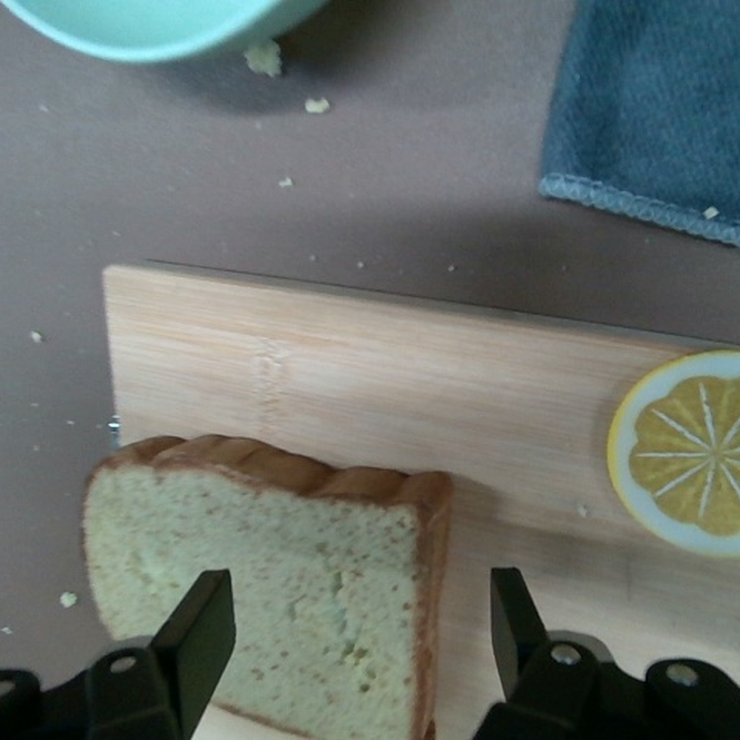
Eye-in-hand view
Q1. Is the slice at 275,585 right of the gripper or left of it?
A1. left

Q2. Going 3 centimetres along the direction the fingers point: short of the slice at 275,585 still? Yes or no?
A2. yes

